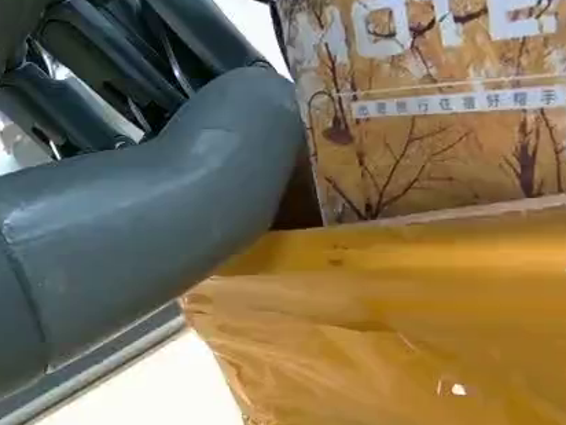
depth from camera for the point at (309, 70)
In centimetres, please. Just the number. 9.4
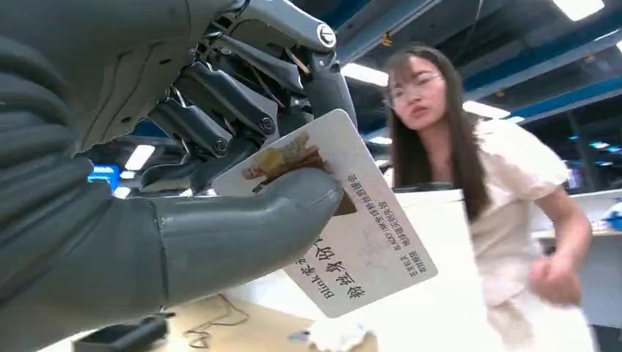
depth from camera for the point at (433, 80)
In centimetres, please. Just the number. 70.0
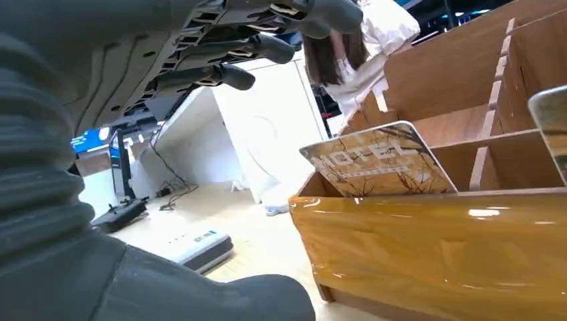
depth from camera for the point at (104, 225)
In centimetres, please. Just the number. 82.3
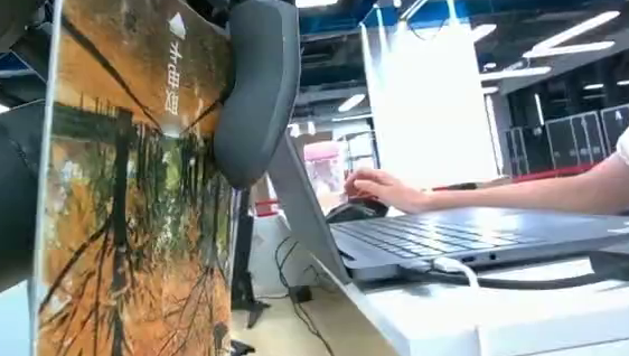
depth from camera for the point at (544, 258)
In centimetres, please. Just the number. 34.1
